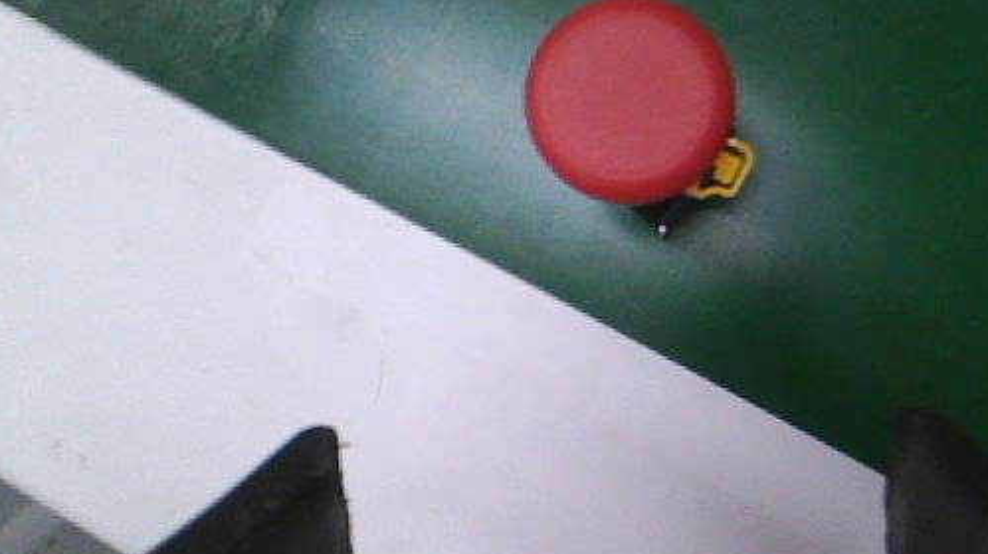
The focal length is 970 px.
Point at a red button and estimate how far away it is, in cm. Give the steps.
Location: (628, 92)
Opposite edges: (527, 99), (733, 99)
Size in the image = 733 - 527 = 206 px
Actual size ≈ 3.6 cm
Depth = focal length × actual size / size in the image = 970 × 3.6 / 206 = 17.0 cm
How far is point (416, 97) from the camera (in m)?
0.259
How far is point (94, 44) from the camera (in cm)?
26.8
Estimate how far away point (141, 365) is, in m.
0.326
